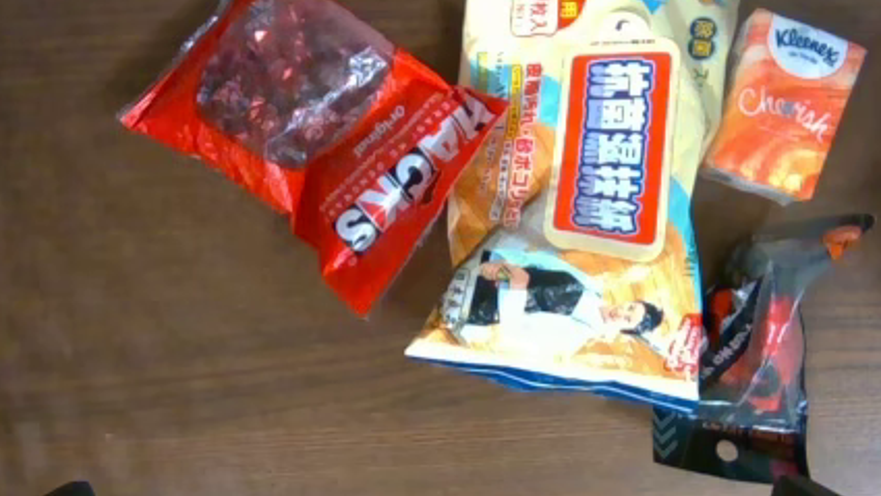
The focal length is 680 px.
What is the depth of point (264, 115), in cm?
30.0
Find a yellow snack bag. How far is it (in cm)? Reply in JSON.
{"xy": [589, 173], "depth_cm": 29.2}
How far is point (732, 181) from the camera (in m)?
0.313
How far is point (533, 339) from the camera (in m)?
0.287
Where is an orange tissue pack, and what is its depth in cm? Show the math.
Position in the image: (782, 98)
Opposite edges: (749, 189), (810, 26)
Span in pixels = sqrt((810 - 749)^2 + (189 - 26)^2) = 174 px
Real span ≈ 7.8 cm
Depth = focal length * real span / span in pixels = 680 * 7.8 / 174 = 30.5 cm
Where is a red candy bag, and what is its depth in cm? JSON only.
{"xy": [318, 121], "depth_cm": 30.3}
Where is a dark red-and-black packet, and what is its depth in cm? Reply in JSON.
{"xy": [751, 351], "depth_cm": 29.5}
